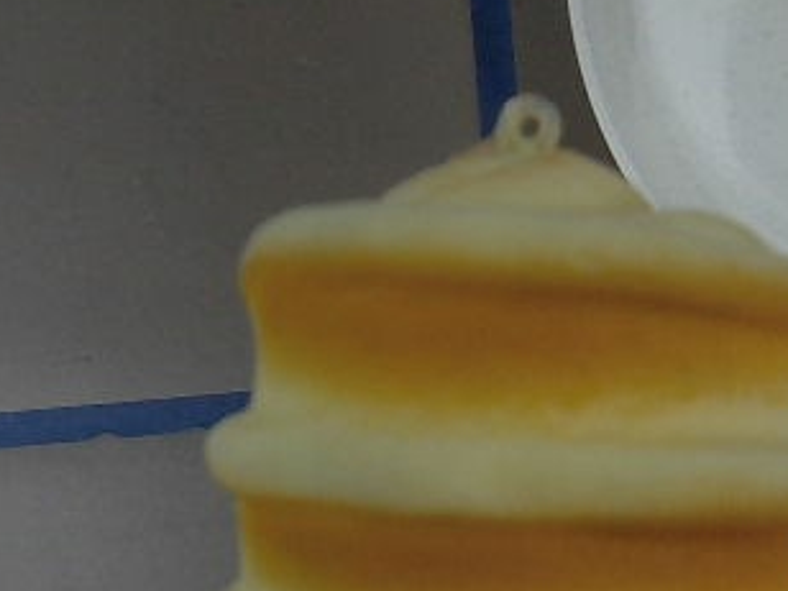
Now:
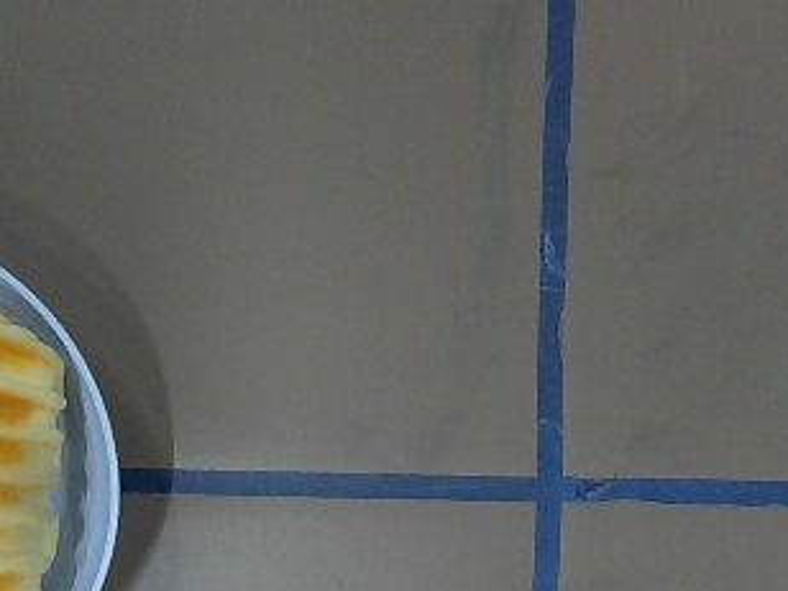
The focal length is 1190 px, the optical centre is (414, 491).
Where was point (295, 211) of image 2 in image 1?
out of view
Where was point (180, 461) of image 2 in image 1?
out of view
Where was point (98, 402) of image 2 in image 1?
out of view
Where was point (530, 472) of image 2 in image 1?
out of view
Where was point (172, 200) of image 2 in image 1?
out of view
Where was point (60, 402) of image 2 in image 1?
out of view
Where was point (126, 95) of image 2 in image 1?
out of view
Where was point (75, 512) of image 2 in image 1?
out of view
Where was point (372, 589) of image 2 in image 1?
out of view
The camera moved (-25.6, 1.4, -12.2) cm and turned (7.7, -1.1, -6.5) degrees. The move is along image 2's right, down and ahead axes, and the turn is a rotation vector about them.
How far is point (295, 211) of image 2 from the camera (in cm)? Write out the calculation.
Same point in image 1: out of view, so can't triangulate
Depth ≈ 45.6 cm
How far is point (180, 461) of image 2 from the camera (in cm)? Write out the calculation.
Same point in image 1: out of view, so can't triangulate
Depth ≈ 47.4 cm
